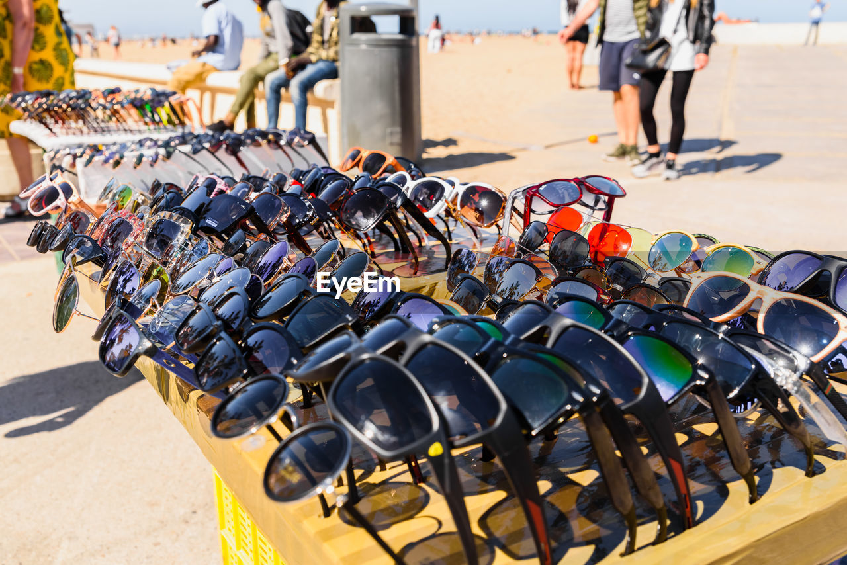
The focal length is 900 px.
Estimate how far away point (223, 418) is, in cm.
56.6
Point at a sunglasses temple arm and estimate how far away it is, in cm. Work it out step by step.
Pixel: (611, 472)
Edges: (586, 402), (634, 550)
Apparent span = sqrt((634 - 586)^2 + (550 - 402)^2) = 156 px
Physical span ≈ 9.4 cm
Depth = focal length * physical span / apparent span = 900 * 9.4 / 156 = 54.2 cm
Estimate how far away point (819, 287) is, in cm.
65.1
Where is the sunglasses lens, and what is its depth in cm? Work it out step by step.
Pixel: (383, 405)
Edges: (343, 376), (427, 436)
Apparent span = sqrt((427 - 343)^2 + (436 - 376)^2) = 103 px
Physical span ≈ 6.2 cm
Depth = focal length * physical span / apparent span = 900 * 6.2 / 103 = 54.2 cm
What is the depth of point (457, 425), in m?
0.535
